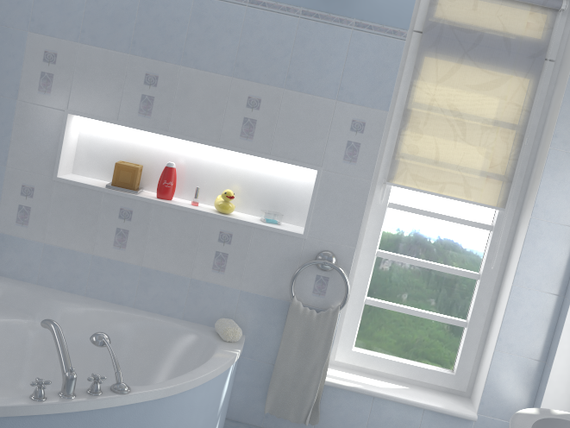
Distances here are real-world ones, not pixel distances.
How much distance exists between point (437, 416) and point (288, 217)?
1.23 meters

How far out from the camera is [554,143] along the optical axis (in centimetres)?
354

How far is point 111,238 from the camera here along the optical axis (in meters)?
3.79

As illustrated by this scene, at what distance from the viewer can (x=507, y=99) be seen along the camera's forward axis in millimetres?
3694

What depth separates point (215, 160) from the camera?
3880 millimetres

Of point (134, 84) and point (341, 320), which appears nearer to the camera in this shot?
point (134, 84)

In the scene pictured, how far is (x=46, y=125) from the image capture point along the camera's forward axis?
12.3 feet

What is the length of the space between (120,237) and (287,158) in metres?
0.92

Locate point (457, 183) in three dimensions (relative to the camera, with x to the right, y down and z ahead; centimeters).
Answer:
(85, -15, 377)

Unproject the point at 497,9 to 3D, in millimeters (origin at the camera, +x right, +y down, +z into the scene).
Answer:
(1015, -976, 3641)

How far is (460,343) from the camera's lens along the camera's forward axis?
12.8 feet

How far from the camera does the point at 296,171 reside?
12.6 feet

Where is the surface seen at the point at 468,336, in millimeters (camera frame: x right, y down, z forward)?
(934, 620, 3884)

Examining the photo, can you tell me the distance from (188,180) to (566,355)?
2017 millimetres

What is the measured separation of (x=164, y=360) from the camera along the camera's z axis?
3695 millimetres

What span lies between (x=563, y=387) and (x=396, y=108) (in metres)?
1.54

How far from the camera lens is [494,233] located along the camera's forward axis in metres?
3.80

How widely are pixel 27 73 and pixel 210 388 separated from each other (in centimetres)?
176

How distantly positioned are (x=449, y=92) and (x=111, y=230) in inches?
70.4

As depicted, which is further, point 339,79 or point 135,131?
point 135,131

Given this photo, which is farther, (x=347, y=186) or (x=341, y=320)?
(x=341, y=320)
